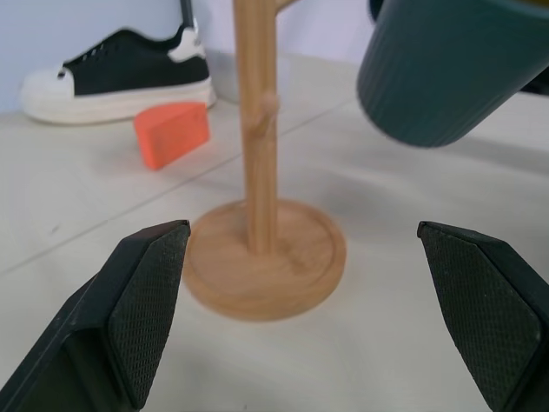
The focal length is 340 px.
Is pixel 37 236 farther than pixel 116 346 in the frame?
Yes

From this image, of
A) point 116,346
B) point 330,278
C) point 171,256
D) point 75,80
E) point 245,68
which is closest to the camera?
point 116,346

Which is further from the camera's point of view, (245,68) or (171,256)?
(245,68)

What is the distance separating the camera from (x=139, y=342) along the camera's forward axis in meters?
0.067

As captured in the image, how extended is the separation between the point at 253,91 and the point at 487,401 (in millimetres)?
162

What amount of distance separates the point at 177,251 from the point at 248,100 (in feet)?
0.387

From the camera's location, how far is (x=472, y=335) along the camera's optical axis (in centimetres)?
7.5

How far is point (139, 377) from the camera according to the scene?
0.066 meters

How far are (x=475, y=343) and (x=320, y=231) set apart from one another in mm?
199

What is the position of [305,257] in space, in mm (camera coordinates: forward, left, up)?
(250, -22, -38)

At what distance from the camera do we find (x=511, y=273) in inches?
2.68

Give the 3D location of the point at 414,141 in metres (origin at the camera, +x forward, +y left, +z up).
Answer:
(0.193, -0.079, 0.037)

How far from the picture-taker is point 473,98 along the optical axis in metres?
0.159

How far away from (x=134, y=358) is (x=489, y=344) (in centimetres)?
7.1

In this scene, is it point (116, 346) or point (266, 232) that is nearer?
point (116, 346)

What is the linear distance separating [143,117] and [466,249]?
0.377m

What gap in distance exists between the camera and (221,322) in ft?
0.699

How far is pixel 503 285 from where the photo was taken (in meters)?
0.067

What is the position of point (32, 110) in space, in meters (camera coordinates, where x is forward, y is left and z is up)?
(0.478, 0.342, 0.135)

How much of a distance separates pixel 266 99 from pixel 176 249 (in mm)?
117

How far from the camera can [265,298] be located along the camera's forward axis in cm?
22.1

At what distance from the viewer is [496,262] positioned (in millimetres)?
71

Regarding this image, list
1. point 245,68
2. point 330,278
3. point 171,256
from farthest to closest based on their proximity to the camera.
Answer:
point 330,278
point 245,68
point 171,256
